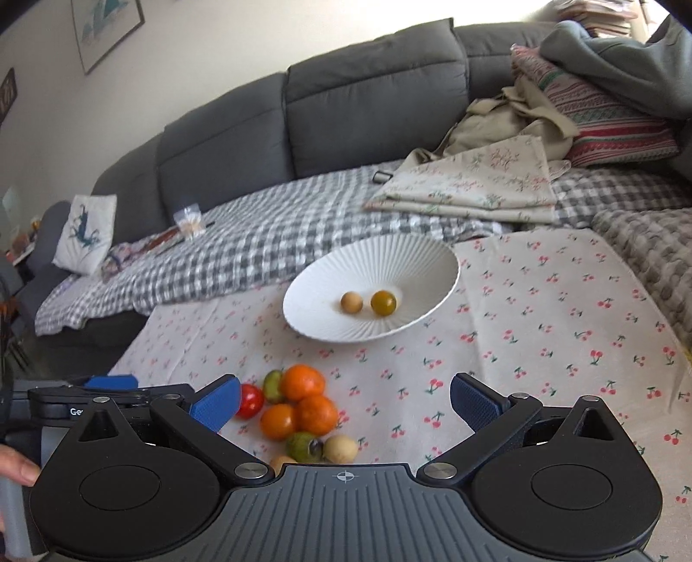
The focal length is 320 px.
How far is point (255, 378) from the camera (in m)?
0.357
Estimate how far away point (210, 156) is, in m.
1.005
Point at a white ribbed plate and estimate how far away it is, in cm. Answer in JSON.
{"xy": [402, 264], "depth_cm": 42.7}
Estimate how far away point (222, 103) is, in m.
0.981
